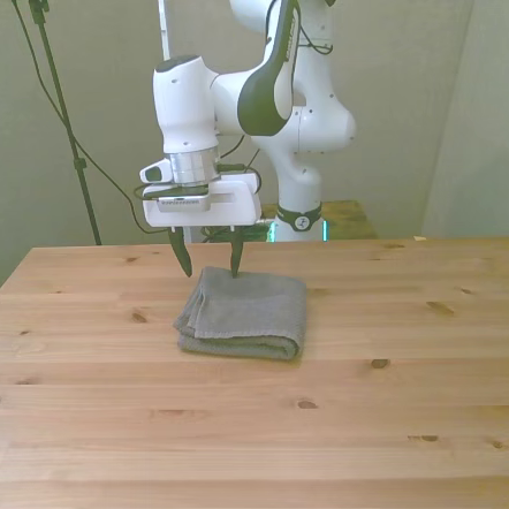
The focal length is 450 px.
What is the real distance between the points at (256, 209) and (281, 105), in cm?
15.9
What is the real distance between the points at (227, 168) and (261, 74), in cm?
14.4
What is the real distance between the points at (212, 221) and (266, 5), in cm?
35.6
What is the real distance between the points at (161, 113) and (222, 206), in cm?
16.6
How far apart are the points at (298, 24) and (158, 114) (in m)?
0.289
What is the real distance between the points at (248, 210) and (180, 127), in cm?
16.0
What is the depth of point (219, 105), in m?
0.702
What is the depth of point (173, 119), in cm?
66.1
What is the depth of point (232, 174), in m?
0.712
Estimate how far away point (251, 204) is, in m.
0.709
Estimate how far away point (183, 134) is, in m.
0.671
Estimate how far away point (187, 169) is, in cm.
69.0
